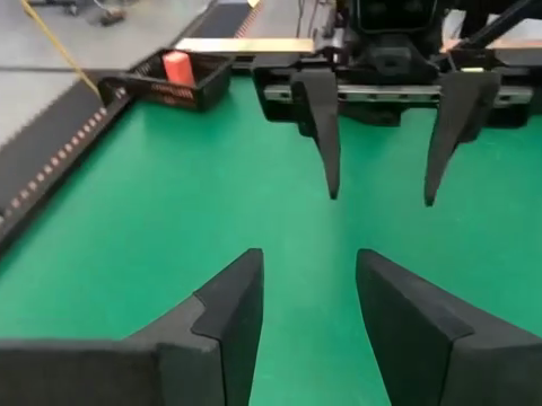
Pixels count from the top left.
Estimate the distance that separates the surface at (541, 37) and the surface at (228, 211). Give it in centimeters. 66.3 cm
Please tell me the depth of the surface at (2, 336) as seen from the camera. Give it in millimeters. 330 mm
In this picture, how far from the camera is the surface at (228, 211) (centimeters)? 41.9 cm
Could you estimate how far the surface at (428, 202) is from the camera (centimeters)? 21.5 cm
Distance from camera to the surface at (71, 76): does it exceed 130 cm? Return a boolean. True
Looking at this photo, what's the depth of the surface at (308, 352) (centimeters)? 29.6 cm
